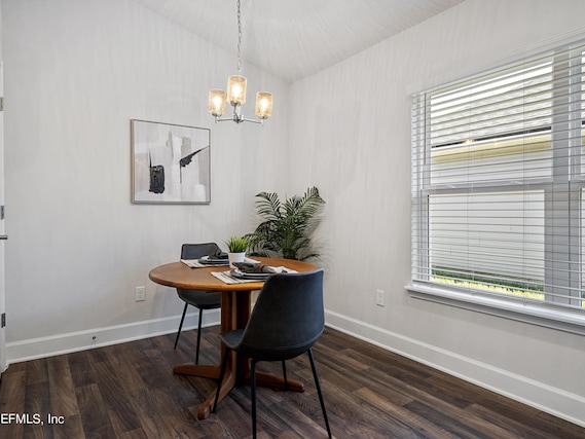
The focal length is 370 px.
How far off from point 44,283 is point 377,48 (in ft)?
10.8

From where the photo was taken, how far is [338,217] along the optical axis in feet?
11.8

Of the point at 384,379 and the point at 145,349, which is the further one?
the point at 145,349

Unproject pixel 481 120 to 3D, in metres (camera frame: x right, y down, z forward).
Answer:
(1.25, -0.65, 2.51)

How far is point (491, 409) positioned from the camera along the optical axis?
84.7 inches

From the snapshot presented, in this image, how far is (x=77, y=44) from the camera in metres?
2.93

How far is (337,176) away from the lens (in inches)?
141

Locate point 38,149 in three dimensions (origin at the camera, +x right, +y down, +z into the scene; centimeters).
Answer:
(-193, -53, 277)

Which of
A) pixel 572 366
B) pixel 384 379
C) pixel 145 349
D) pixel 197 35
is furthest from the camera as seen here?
pixel 197 35

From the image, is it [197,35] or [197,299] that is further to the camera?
[197,35]

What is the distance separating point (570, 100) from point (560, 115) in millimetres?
88

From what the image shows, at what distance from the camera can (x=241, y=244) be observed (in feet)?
7.99

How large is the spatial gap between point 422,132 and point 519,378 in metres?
1.76

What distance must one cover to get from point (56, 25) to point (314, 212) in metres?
2.69

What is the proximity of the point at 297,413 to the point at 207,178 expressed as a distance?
2.28m

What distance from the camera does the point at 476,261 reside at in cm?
257

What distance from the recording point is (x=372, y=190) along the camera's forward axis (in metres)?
3.24

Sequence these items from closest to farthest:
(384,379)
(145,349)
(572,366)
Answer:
(572,366), (384,379), (145,349)

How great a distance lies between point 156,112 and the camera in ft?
10.8

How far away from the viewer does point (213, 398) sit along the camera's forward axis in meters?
2.11

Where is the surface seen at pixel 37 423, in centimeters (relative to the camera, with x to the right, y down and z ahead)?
(-135, 108, 193)

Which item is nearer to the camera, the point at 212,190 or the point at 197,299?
the point at 197,299

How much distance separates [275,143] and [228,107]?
0.68 meters
